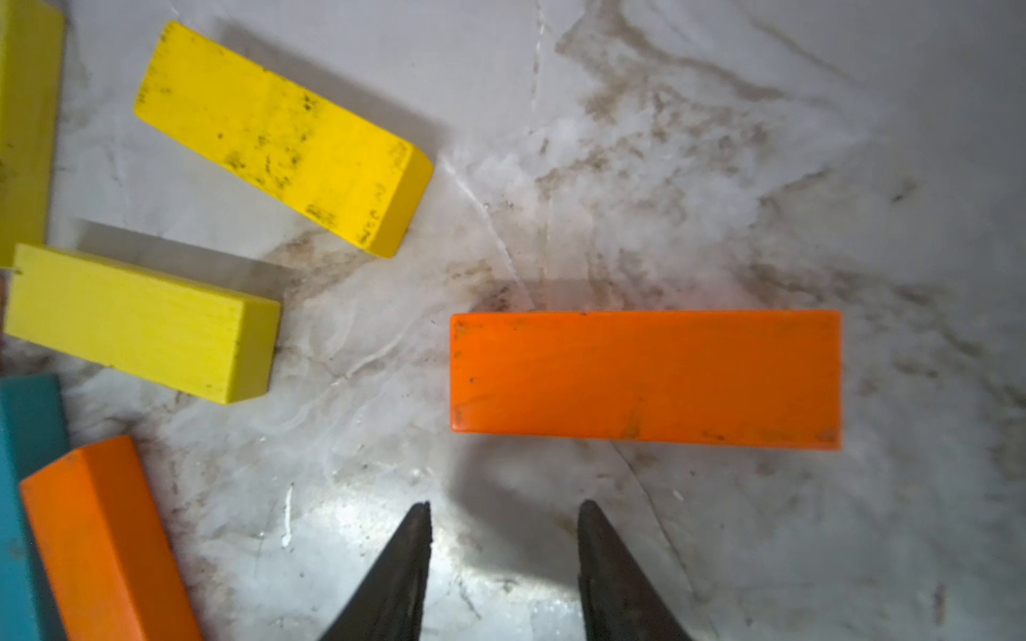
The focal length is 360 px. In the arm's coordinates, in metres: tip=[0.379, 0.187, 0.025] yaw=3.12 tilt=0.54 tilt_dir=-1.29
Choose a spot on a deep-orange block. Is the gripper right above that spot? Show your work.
Deep-orange block: pixel (678, 377)
Going straight down, the gripper lands at: (512, 510)
Offset right in the image ~ 0.041 m
Offset up in the image ~ 0.038 m
Image right, in the arm's axes = (cos(yaw), sin(yaw)) = (cos(3.12), sin(3.12)) = (-1.000, 0.022)
Image up, in the arm's axes = (-sin(yaw), cos(yaw)) = (-0.022, -1.000)
Move = offset right * image right + offset up * image up = 0.041 * (-1.000, 0.022) + 0.038 * (-0.022, -1.000) = (-0.042, -0.037) m
Target = tip + move = (0.379, 0.187) + (-0.042, -0.037) = (0.337, 0.150) m
Distance to move = sqrt((-0.042)**2 + (-0.037)**2) = 0.056 m
Lined up (within 0.02 m)? 0.056 >= 0.02, so no
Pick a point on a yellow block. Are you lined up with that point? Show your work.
Yellow block: pixel (326, 161)
Going straight down, the gripper lands at: (512, 510)
Offset right in the image ~ -0.051 m
Offset up in the image ~ 0.091 m
Image right, in the arm's axes = (cos(yaw), sin(yaw)) = (cos(3.12), sin(3.12)) = (-1.000, 0.022)
Image up, in the arm's axes = (-sin(yaw), cos(yaw)) = (-0.022, -1.000)
Move = offset right * image right + offset up * image up = -0.051 * (-1.000, 0.022) + 0.091 * (-0.022, -1.000) = (0.049, -0.092) m
Target = tip + move = (0.379, 0.187) + (0.049, -0.092) = (0.428, 0.095) m
Distance to move = sqrt(0.049**2 + (-0.092)**2) = 0.104 m
Lined up (within 0.02 m)? 0.104 >= 0.02, so no
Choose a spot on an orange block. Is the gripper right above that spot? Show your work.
Orange block: pixel (105, 550)
Going straight down, the gripper lands at: (512, 510)
Offset right in the image ~ -0.127 m
Offset up in the image ~ -0.018 m
Image right, in the arm's axes = (cos(yaw), sin(yaw)) = (cos(3.12), sin(3.12)) = (-1.000, 0.022)
Image up, in the arm's axes = (-sin(yaw), cos(yaw)) = (-0.022, -1.000)
Move = offset right * image right + offset up * image up = -0.127 * (-1.000, 0.022) + (-0.018) * (-0.022, -1.000) = (0.127, 0.015) m
Target = tip + move = (0.379, 0.187) + (0.127, 0.015) = (0.506, 0.202) m
Distance to move = sqrt(0.127**2 + 0.015**2) = 0.128 m
Lined up (within 0.02 m)? 0.128 >= 0.02, so no
